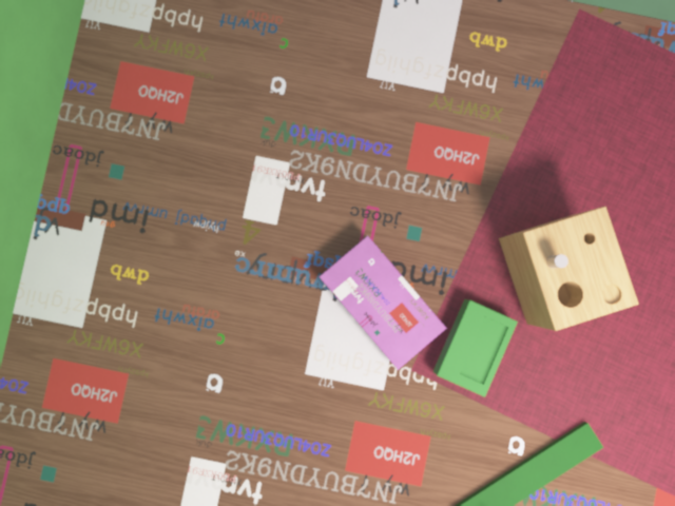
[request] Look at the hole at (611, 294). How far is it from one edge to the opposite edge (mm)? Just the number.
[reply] 18
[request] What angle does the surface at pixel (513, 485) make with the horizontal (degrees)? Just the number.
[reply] 0
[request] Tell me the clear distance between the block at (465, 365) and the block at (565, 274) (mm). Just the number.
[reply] 15
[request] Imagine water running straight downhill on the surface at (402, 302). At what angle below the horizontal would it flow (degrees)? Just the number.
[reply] 0
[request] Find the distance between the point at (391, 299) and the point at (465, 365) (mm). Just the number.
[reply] 97
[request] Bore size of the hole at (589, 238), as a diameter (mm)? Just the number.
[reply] 11
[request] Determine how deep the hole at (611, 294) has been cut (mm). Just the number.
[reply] 5
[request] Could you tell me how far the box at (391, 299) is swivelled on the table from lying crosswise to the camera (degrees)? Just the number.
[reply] 50
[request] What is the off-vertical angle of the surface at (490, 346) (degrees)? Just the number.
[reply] 90
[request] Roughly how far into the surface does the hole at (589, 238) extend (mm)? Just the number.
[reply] 18
